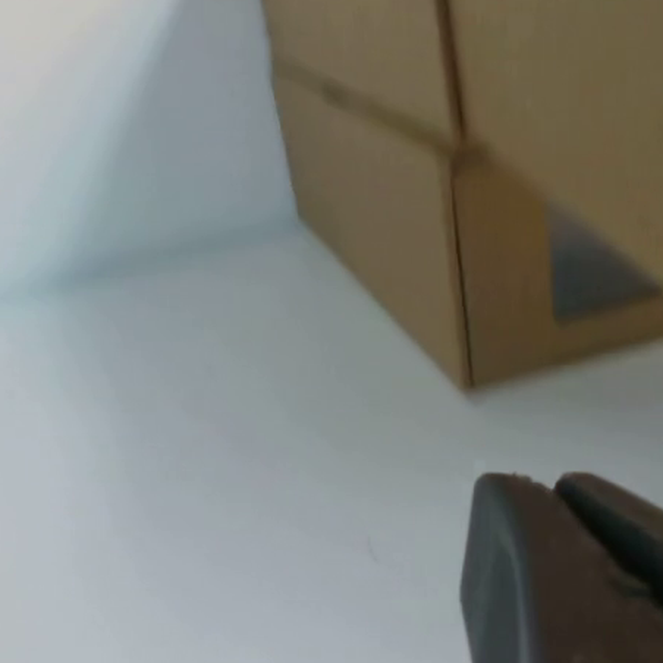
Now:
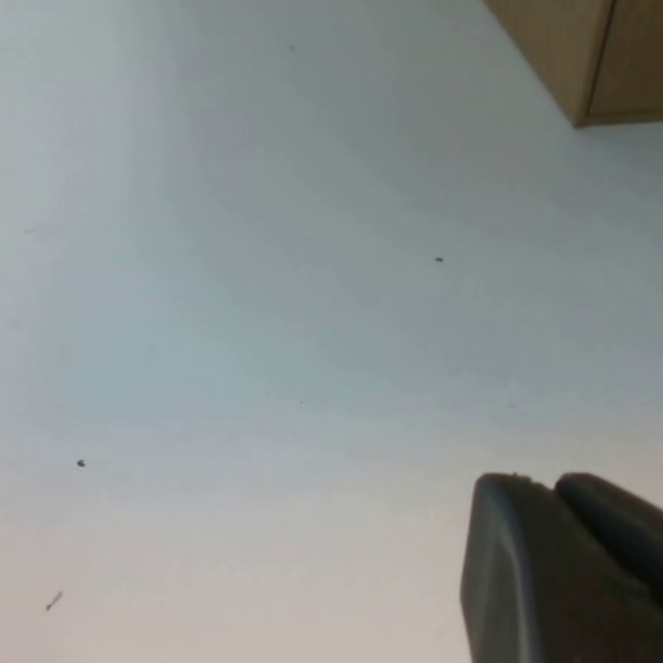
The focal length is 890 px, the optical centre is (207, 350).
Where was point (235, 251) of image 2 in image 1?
[197, 622]
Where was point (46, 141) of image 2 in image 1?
[9, 539]
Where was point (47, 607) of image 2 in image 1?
out of view
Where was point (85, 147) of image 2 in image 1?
[46, 537]
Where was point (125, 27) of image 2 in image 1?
[65, 404]
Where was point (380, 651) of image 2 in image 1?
out of view
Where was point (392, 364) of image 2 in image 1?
out of view
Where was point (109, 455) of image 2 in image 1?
out of view
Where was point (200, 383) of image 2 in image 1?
out of view
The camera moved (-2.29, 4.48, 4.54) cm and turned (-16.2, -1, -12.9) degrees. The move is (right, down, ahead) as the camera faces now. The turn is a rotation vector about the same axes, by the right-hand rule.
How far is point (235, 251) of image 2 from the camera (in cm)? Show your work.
Same point in image 1: (197, 622)
Lens distortion: small
With the camera's turn undone = (197, 622) rotated by (16.2, 1, 12.9) degrees = (182, 357)
Shift in y = 357 - 251 = 106 px
Pixels from centre = 357 - 350 = 7 px
Depth = (focal length × move down - pixels from centre × move ahead) / shift = (890 × 4.48 - 7 × 4.54) / 106 = (3987.2 - 31.78) / 106 = 3955.42 / 106 = 37.3 cm
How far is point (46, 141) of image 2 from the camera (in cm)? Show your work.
Same point in image 1: (9, 539)
Lens distortion: small
With the camera's turn undone = (9, 539) rotated by (16.2, 1, 12.9) degrees = (19, 240)
Shift in y = 240 - 141 = 99 px
Pixels from centre = 240 - 350 = -110 px
Depth = (focal length × move down - pixels from centre × move ahead) / shift = (890 × 4.48 - (-110) × 4.54) / 99 = (3987.2 - (-499.4)) / 99 = 4486.6 / 99 = 45.3 cm
